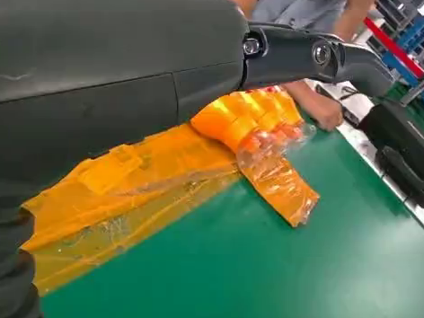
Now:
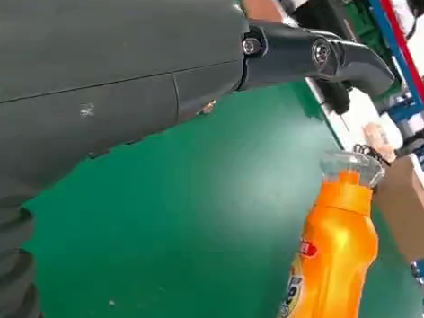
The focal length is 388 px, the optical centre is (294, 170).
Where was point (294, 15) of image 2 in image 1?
[360, 128]
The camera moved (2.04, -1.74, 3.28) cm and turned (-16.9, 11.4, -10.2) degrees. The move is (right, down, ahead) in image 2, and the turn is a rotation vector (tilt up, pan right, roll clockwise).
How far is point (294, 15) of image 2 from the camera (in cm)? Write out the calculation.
Same point in image 1: (360, 128)
Lens distortion: small
Without the rotation = (360, 128) rotated by (16.9, -11.4, 10.2) degrees = (301, 13)
Parallax in x = 301 - 294 = 7 px, too small to triangulate
Depth ≈ 101.0 cm
